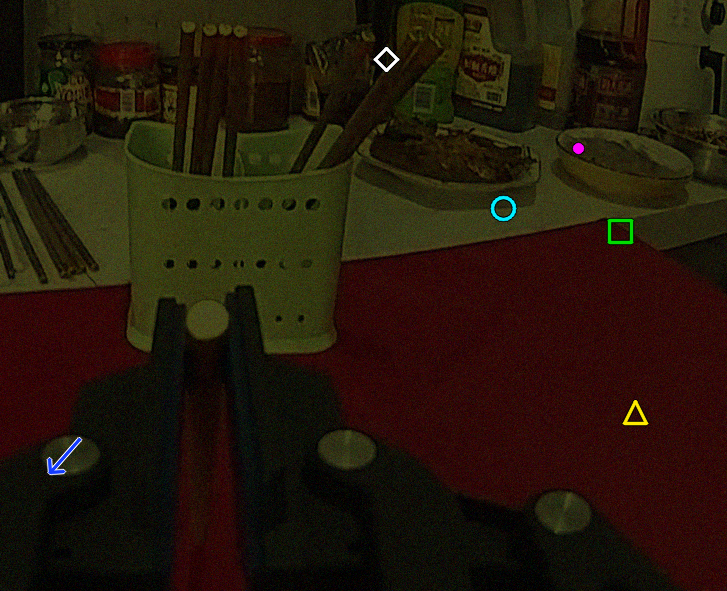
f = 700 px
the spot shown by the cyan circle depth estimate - 742 millimetres
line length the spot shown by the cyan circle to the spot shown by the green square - 132 millimetres
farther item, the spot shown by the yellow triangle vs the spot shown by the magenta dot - the spot shown by the magenta dot
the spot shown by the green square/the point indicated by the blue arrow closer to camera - the point indicated by the blue arrow
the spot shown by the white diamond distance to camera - 934 millimetres
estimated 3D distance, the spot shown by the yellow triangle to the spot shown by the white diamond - 652 millimetres
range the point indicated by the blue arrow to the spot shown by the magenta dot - 833 millimetres
